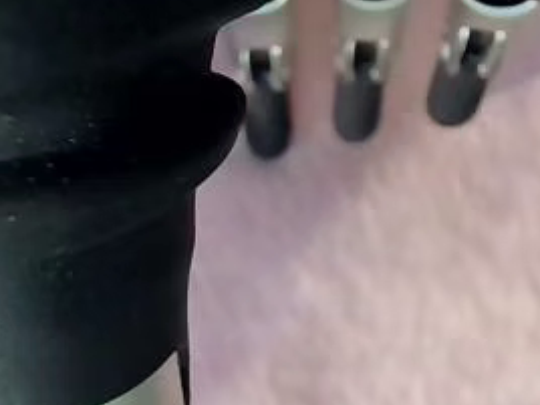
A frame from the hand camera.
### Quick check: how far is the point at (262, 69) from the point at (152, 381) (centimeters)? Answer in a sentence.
The estimated distance from the point at (152, 381) to the point at (262, 69) is 10.9 centimetres.

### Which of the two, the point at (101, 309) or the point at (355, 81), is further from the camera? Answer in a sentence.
Of the point at (101, 309) and the point at (355, 81), the one farther from the camera is the point at (355, 81).

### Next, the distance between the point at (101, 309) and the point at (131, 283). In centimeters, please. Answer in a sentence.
The Euclidean distance from the point at (101, 309) to the point at (131, 283) measures 0.4 centimetres.

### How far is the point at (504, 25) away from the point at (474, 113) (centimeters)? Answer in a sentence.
In the real scene, the point at (504, 25) and the point at (474, 113) are separated by 4.8 centimetres, point to point.

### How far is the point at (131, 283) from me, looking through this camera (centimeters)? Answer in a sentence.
The estimated depth of the point at (131, 283) from the camera is 6.5 centimetres.

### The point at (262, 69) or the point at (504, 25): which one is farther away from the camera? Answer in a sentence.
Out of the point at (262, 69) and the point at (504, 25), the one further from the camera is the point at (262, 69).

